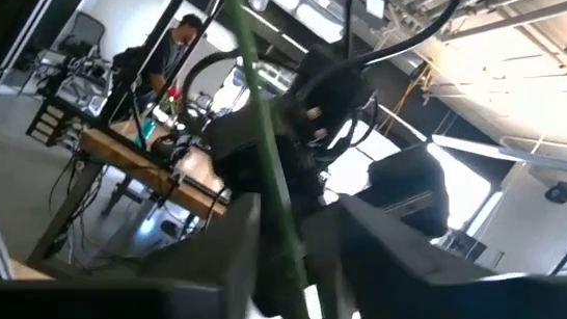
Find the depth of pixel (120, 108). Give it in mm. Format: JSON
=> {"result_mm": 1543}
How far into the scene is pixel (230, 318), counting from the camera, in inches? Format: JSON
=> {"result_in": 2.6}
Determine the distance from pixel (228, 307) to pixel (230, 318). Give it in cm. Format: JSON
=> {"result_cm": 0.3}
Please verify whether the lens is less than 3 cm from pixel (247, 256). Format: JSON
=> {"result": false}
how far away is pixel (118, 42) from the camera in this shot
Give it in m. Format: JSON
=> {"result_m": 3.792}
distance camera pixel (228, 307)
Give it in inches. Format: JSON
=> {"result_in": 2.5}
